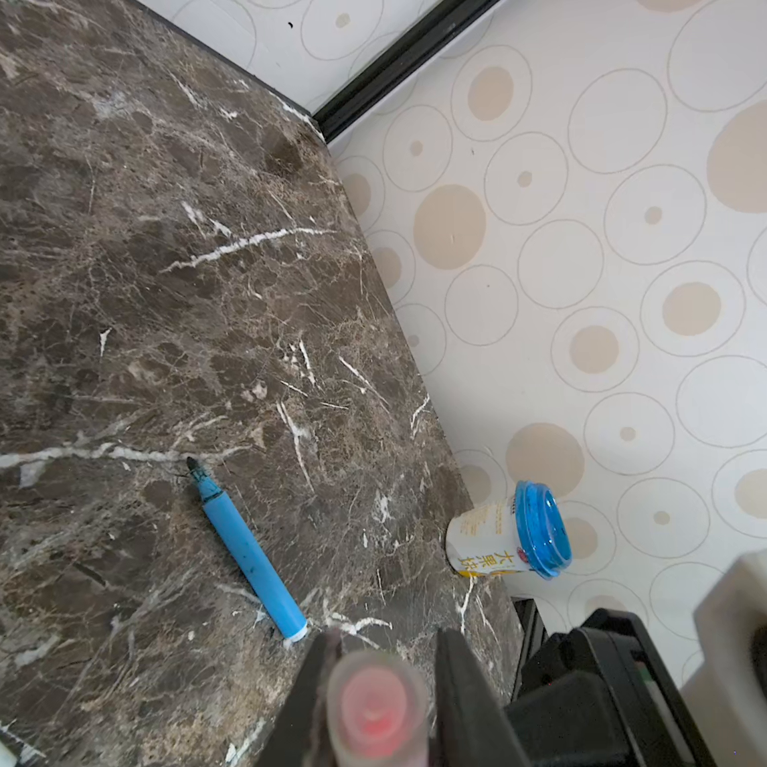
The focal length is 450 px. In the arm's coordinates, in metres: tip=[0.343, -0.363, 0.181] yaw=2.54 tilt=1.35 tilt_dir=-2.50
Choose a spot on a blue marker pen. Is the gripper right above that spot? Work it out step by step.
Blue marker pen: at (246, 550)
Where the gripper would land: (21, 727)
Error right in the image: about 0.073 m
Error up in the image: about 0.086 m
Image right, in the arm's axes = (cos(yaw), sin(yaw)) = (cos(2.54), sin(2.54)) = (-0.824, 0.566)
Image up, in the arm's axes = (-sin(yaw), cos(yaw)) = (-0.566, -0.824)
Move = error right * image right + error up * image up = 0.073 * (-0.824, 0.566) + 0.086 * (-0.566, -0.824) = (-0.109, -0.030) m
Goal = tip + move = (0.343, -0.363) + (-0.109, -0.030) = (0.234, -0.393) m
Length of the move = sqrt((-0.109)^2 + (-0.030)^2) = 0.113 m
Lined up (within 0.02 m)? 0.113 >= 0.02, so no
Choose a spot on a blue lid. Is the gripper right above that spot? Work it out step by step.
Blue lid: at (541, 532)
Where the gripper would land: (21, 727)
Error right in the image: about 0.341 m
Error up in the image: about 0.175 m
Image right, in the arm's axes = (cos(yaw), sin(yaw)) = (cos(2.54), sin(2.54)) = (-0.824, 0.566)
Image up, in the arm's axes = (-sin(yaw), cos(yaw)) = (-0.566, -0.824)
Move = error right * image right + error up * image up = 0.341 * (-0.824, 0.566) + 0.175 * (-0.566, -0.824) = (-0.380, 0.049) m
Goal = tip + move = (0.343, -0.363) + (-0.380, 0.049) = (-0.037, -0.314) m
Length of the move = sqrt((-0.380)^2 + 0.049^2) = 0.383 m
Lined up (within 0.02 m)? 0.383 >= 0.02, so no
